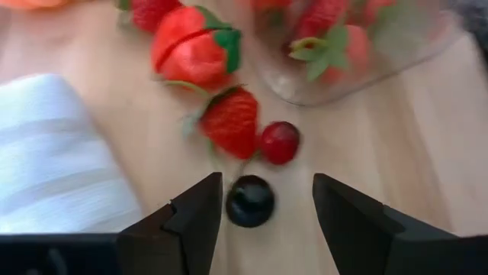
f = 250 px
To reach the dark berry, how far do I go left or right, up or down, forward or back (cm)? Count right and down and forward as positive.

[-0.8, 0.9, 0.0]

